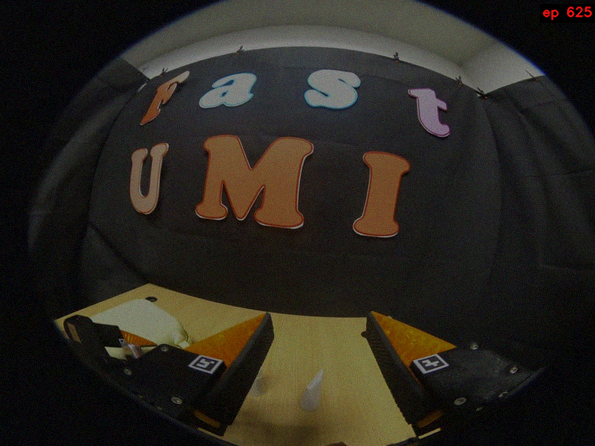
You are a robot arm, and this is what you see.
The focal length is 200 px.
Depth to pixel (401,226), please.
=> The depth is 57 centimetres.
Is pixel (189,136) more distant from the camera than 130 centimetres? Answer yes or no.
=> No
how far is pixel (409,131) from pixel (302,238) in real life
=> Close to 54 centimetres.
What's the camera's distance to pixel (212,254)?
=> Close to 62 centimetres.
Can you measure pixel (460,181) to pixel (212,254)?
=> Roughly 93 centimetres.
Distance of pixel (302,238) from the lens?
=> Approximately 59 centimetres.
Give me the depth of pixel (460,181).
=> 54 centimetres or so.
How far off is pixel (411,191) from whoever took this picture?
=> It's roughly 56 centimetres from the lens.
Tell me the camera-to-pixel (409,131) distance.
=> Maybe 53 centimetres.
